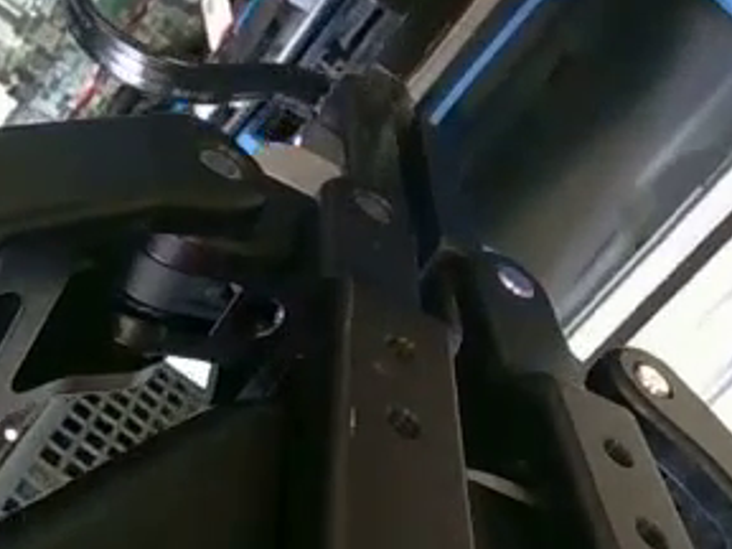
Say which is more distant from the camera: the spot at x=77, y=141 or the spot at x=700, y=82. the spot at x=700, y=82
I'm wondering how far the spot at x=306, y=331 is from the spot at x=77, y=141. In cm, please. 3.1 centimeters
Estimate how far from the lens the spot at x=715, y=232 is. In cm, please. 16.2 centimeters
